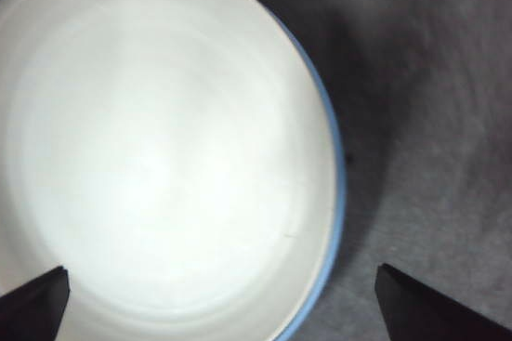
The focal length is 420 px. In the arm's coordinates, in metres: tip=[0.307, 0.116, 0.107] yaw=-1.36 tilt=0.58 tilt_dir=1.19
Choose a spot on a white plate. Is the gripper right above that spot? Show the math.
White plate: pixel (143, 146)
Spot straight below the gripper: (294, 240)
Error right in the image ≈ -0.083 m
Error up in the image ≈ 0.040 m
Image right, in the arm's axes = (cos(yaw), sin(yaw)) = (cos(-1.36), sin(-1.36)) = (0.209, -0.978)
Image up, in the arm's axes = (-sin(yaw), cos(yaw)) = (0.978, 0.209)
Move = error right · image right + error up · image up = -0.083 · (0.209, -0.978) + 0.040 · (0.978, 0.209) = (0.022, 0.090) m
Target = tip + move = (0.307, 0.116) + (0.022, 0.090) = (0.329, 0.206) m
Distance to move = √(0.022² + 0.090²) = 0.093 m
Lined up (within 0.02 m)? 0.093 ≥ 0.02, so no
